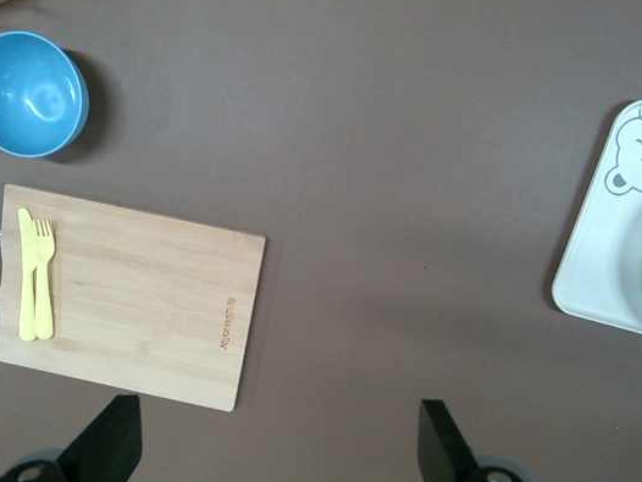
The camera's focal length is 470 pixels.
The width across the cutting board works out to 32.1 cm.
